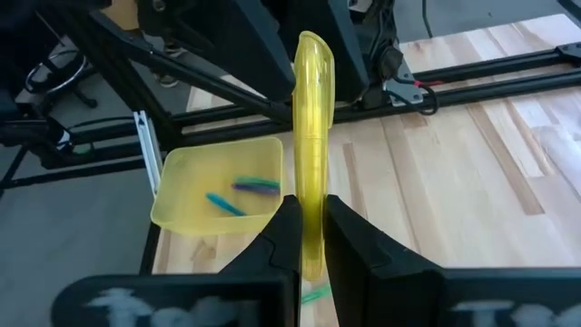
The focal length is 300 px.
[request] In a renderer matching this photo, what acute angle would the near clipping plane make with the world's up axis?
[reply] 55 degrees
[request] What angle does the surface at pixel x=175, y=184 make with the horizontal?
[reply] 85 degrees
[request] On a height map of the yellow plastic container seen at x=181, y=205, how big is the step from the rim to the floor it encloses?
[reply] 2.5 inches
